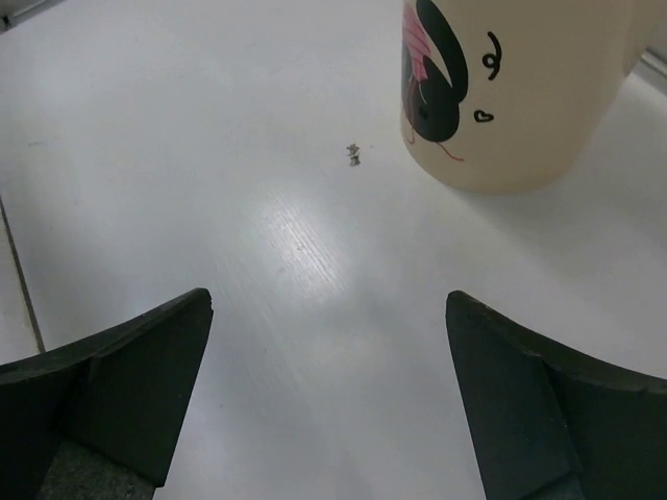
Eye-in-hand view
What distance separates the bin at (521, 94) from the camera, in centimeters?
29.7 cm
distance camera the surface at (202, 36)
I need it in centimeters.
57.4 cm
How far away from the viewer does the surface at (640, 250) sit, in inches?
14.9 in
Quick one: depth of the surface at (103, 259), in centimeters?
44.8 cm
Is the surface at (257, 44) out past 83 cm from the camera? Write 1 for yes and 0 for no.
0
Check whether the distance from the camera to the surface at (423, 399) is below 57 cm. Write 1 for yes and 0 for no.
1
